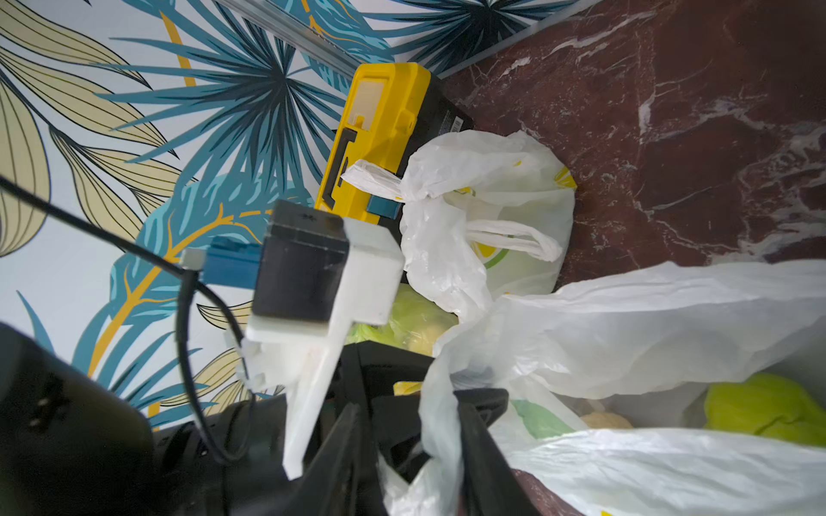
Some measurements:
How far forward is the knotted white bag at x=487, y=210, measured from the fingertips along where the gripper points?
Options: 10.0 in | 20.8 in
10.0 in
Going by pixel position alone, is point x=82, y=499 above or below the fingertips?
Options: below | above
below
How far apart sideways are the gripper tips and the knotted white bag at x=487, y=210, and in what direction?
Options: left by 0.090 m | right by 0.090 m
right by 0.090 m
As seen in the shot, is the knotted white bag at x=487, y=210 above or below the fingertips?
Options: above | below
above
